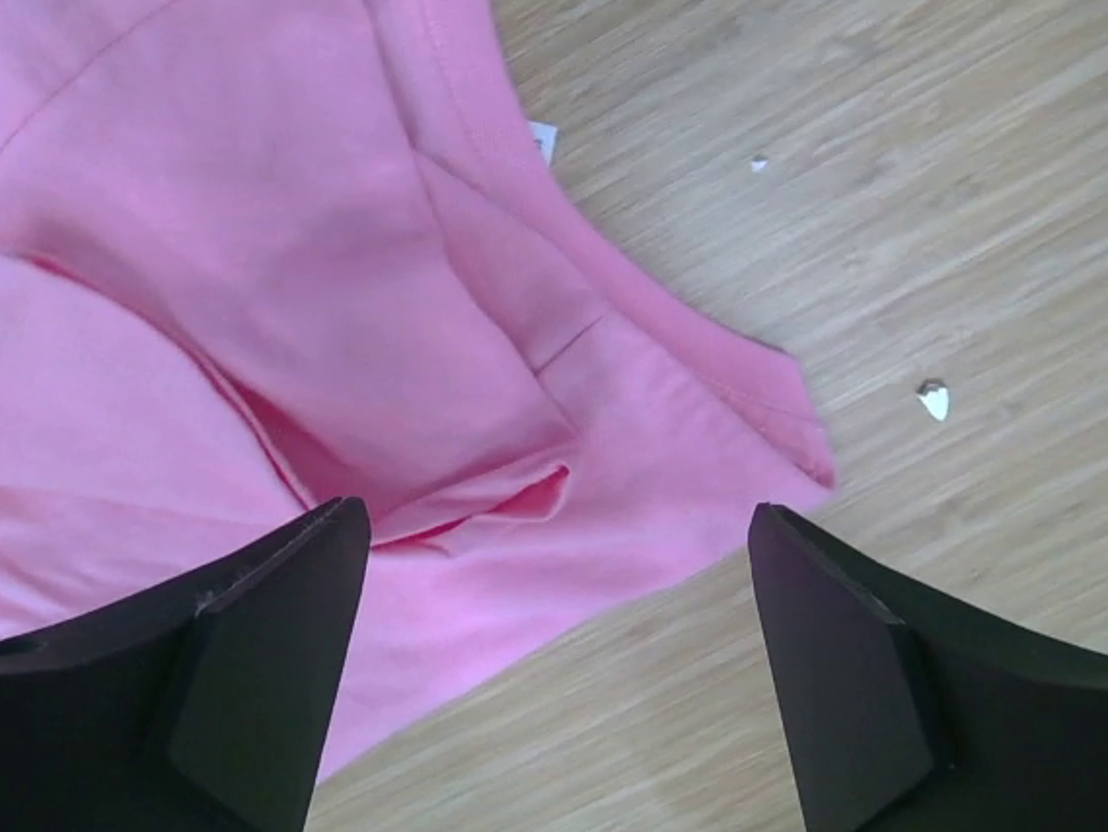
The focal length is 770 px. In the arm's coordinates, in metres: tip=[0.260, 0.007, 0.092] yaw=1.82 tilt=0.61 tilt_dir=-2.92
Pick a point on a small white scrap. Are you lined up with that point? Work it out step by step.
Small white scrap: at (935, 394)
Going straight down, the gripper lands at: (553, 421)
Gap right in the image: about 0.116 m
Gap up in the image: about 0.008 m
Image right, in the arm's axes = (cos(yaw), sin(yaw)) = (cos(1.82), sin(1.82)) = (-0.247, 0.969)
Image up, in the arm's axes = (-sin(yaw), cos(yaw)) = (-0.969, -0.247)
Move = gap right * image right + gap up * image up = 0.116 * (-0.247, 0.969) + 0.008 * (-0.969, -0.247) = (-0.036, 0.110) m
Target = tip + move = (0.260, 0.007) + (-0.036, 0.110) = (0.224, 0.117) m
Length of the move = sqrt((-0.036)^2 + 0.110^2) = 0.116 m
Lined up (within 0.02 m)? 0.116 >= 0.02, so no
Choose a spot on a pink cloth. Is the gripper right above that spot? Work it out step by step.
Pink cloth: at (273, 267)
Going straight down, the gripper lands at: (553, 421)
Gap right in the image: about -0.078 m
Gap up in the image: about 0.045 m
Image right, in the arm's axes = (cos(yaw), sin(yaw)) = (cos(1.82), sin(1.82)) = (-0.247, 0.969)
Image up, in the arm's axes = (-sin(yaw), cos(yaw)) = (-0.969, -0.247)
Move = gap right * image right + gap up * image up = -0.078 * (-0.247, 0.969) + 0.045 * (-0.969, -0.247) = (-0.024, -0.087) m
Target = tip + move = (0.260, 0.007) + (-0.024, -0.087) = (0.236, -0.080) m
Length of the move = sqrt((-0.024)^2 + (-0.087)^2) = 0.090 m
Lined up (within 0.02 m)? 0.090 >= 0.02, so no
